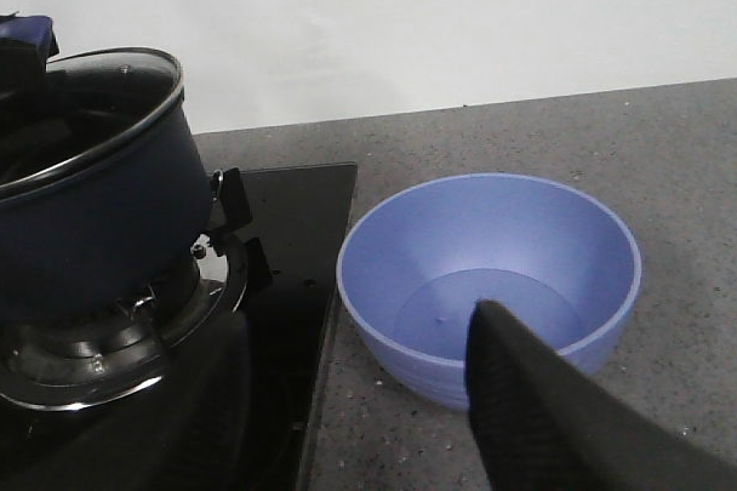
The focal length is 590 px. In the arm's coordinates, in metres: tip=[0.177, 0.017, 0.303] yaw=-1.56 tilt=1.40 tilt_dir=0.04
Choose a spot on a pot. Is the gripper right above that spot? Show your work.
Pot: at (90, 193)
Where the gripper would land: below the image
Offset right in the image ≈ -0.140 m
Offset up in the image ≈ 0.172 m
Image right, in the arm's axes = (cos(yaw), sin(yaw)) = (cos(-1.56), sin(-1.56)) = (0.011, -1.000)
Image up, in the arm's axes = (-sin(yaw), cos(yaw)) = (1.000, 0.011)
Move = offset right * image right + offset up * image up = -0.140 * (0.011, -1.000) + 0.172 * (1.000, 0.011) = (0.170, 0.142) m
Target = tip + move = (0.177, 0.017) + (0.170, 0.142) = (0.347, 0.159) m
Distance to move = sqrt(0.170^2 + 0.142^2) = 0.222 m
Lined up (within 0.02 m)? 0.222 >= 0.02, so no
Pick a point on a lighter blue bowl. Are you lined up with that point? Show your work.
Lighter blue bowl: at (529, 243)
Where the gripper would land: below the image
Offset right in the image ≈ 0.082 m
Offset up in the image ≈ 0.210 m
Image right, in the arm's axes = (cos(yaw), sin(yaw)) = (cos(-1.56), sin(-1.56)) = (0.011, -1.000)
Image up, in the arm's axes = (-sin(yaw), cos(yaw)) = (1.000, 0.011)
Move = offset right * image right + offset up * image up = 0.082 * (0.011, -1.000) + 0.210 * (1.000, 0.011) = (0.211, -0.080) m
Target = tip + move = (0.177, 0.017) + (0.211, -0.080) = (0.388, -0.063) m
Distance to move = sqrt(0.211^2 + (-0.080)^2) = 0.226 m
Lined up (within 0.02 m)? 0.226 >= 0.02, so no
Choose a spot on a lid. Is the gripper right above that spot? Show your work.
Lid: at (33, 138)
Where the gripper would land: below the image
Offset right in the image ≈ -0.206 m
Offset up in the image ≈ 0.252 m
Image right, in the arm's axes = (cos(yaw), sin(yaw)) = (cos(-1.56), sin(-1.56)) = (0.011, -1.000)
Image up, in the arm's axes = (-sin(yaw), cos(yaw)) = (1.000, 0.011)
Move = offset right * image right + offset up * image up = -0.206 * (0.011, -1.000) + 0.252 * (1.000, 0.011) = (0.250, 0.209) m
Target = tip + move = (0.177, 0.017) + (0.250, 0.209) = (0.427, 0.226) m
Distance to move = sqrt(0.250^2 + 0.209^2) = 0.326 m
Lined up (within 0.02 m)? 0.326 >= 0.02, so no
